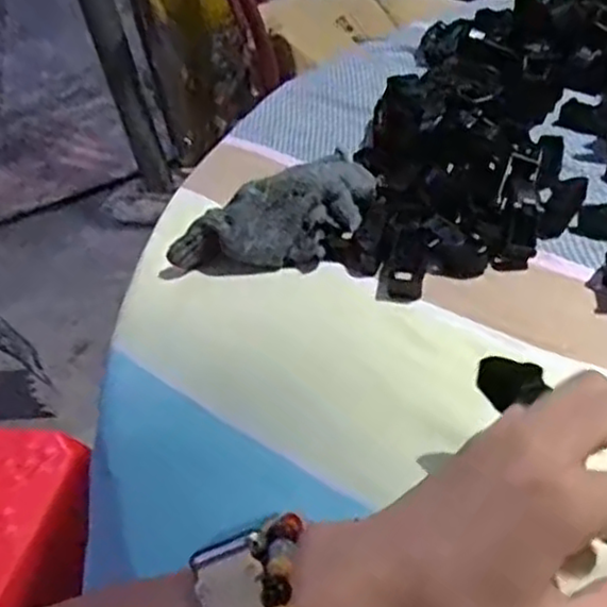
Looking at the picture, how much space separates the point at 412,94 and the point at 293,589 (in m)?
0.436

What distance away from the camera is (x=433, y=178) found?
0.536m

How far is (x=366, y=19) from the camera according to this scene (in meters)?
1.940

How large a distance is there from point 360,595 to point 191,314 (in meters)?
0.243

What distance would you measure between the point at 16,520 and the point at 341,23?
1.500 meters

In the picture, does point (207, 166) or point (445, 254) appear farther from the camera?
point (207, 166)

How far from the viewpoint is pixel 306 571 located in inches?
10.36

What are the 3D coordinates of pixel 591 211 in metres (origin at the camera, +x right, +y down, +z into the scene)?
(0.202, -0.065, 0.497)

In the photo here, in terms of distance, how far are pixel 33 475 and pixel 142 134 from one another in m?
1.966

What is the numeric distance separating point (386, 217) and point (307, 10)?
1.479 metres

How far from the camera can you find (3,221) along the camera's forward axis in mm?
2752

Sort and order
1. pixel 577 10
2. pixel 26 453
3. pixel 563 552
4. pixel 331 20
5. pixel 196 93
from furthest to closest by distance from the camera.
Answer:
pixel 196 93 → pixel 331 20 → pixel 26 453 → pixel 577 10 → pixel 563 552

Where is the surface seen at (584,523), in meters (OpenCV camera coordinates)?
(0.092, 0.072, 0.226)

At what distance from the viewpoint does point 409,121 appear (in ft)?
1.863

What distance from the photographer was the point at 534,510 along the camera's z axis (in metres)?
0.230

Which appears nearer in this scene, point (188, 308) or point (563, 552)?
point (563, 552)

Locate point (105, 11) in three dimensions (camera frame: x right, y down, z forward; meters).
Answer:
(-0.580, -0.866, 2.324)

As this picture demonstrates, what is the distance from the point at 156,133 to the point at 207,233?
7.315 ft

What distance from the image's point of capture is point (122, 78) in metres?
2.362

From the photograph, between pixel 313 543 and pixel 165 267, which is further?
pixel 165 267

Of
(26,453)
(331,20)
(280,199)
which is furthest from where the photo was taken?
(331,20)

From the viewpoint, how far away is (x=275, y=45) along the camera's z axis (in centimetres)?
163.4

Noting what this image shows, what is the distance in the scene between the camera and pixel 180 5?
2.438 meters
